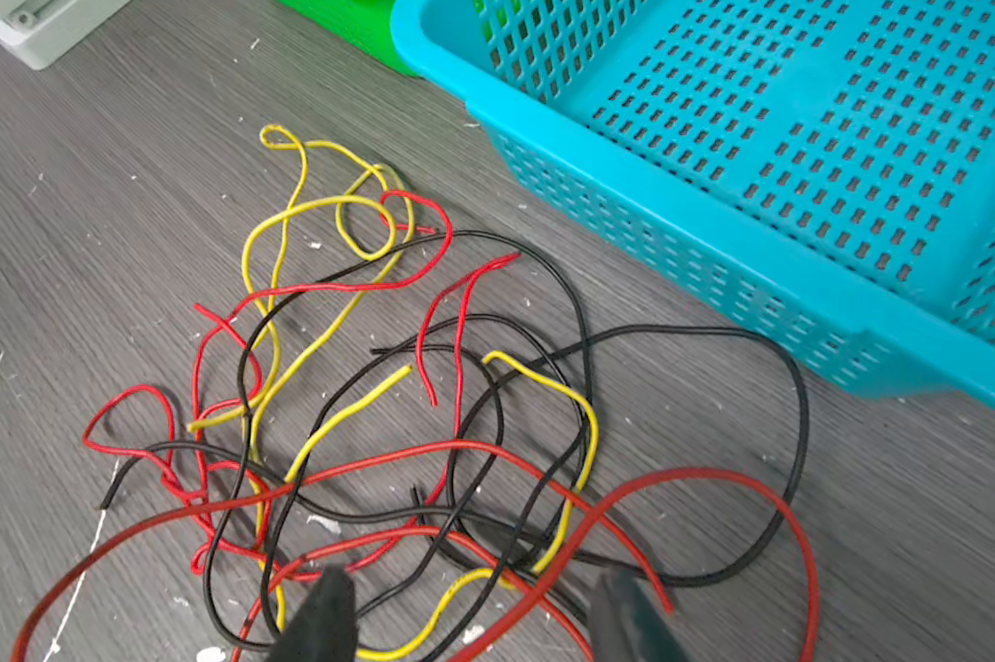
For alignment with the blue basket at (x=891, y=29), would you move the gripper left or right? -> The blue basket lies to the gripper's right.
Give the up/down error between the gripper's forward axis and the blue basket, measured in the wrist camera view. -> In the gripper frame, the vertical correction needed to align with the blue basket is 4.5 cm up.
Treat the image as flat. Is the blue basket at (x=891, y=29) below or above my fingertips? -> The blue basket at (x=891, y=29) appears above the fingertips in the image.
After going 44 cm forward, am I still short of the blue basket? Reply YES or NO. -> NO
